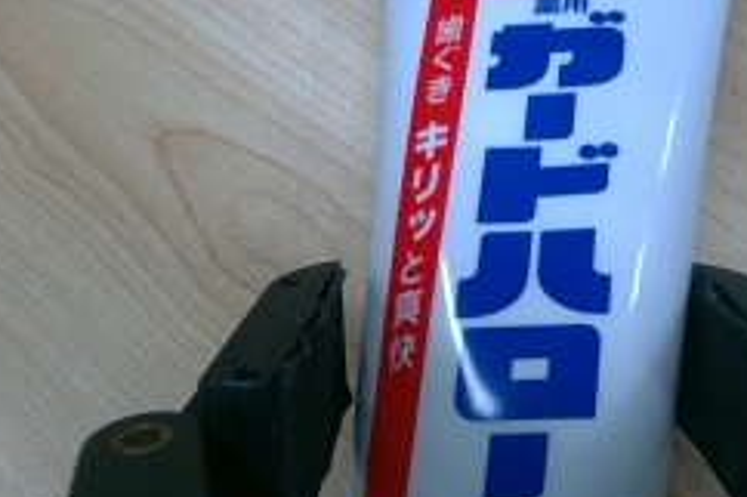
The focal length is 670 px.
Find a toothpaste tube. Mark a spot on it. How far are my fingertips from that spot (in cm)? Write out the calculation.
Where the fingertips would meet: at (508, 307), depth ≈ 11.2 cm
Toothpaste tube: at (560, 20), depth ≈ 10.3 cm
Ahead = object depth - fingertip depth = 10.3 - 11.2 = -0.9 cm
Right of the fingertips ≈ 0.7 cm
Down from the fingertips ≈ -4.5 cm
Total distance = sqrt(ahead^2 + right^2 + down^2) = sqrt((-0.9)^2 + 0.7^2 + (-4.5)^2) = 4.6 cm
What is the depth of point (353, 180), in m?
0.120
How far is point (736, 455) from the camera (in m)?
0.079
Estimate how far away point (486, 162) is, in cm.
9.8
